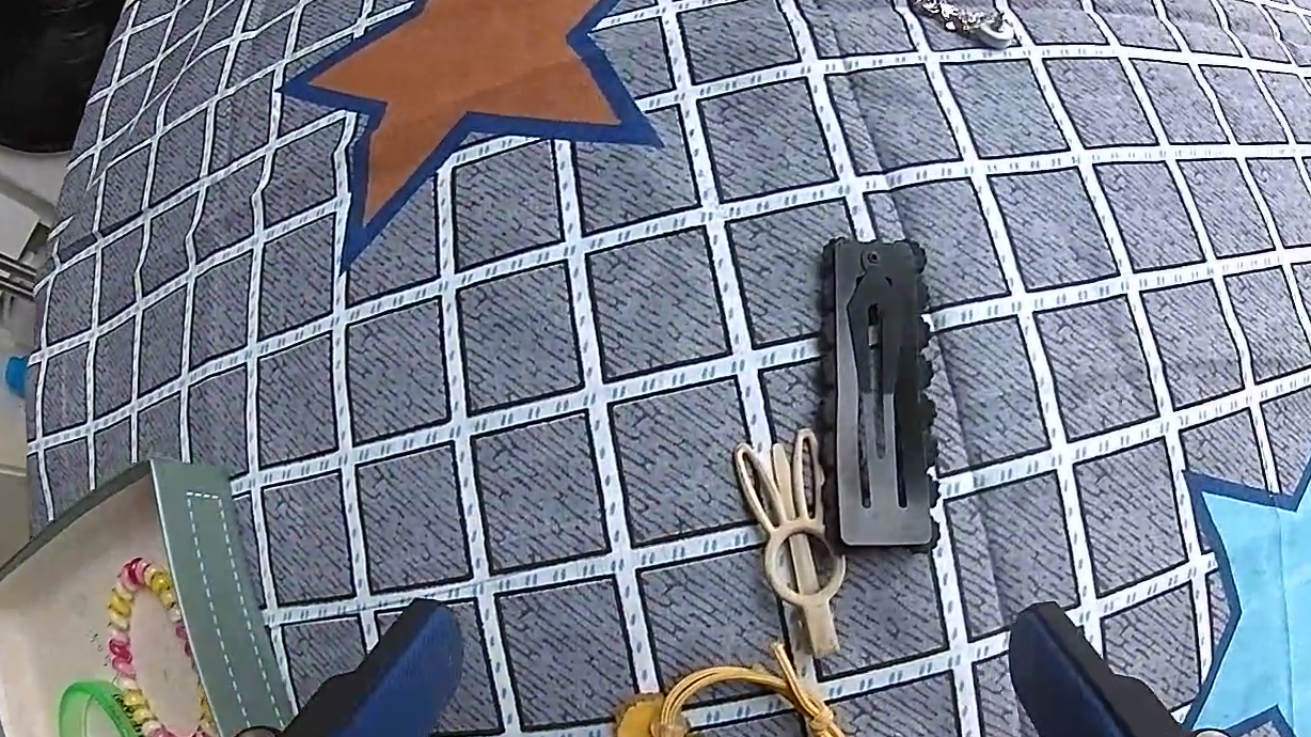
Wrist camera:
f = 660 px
Query: If the camera panned left, would the silver charm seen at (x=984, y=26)'s distance from the centre of the view grow?
Result: Yes
Query: If I poke the black hair clip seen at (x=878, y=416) on its left side, will it slide toward the centre of the photo?
Result: No
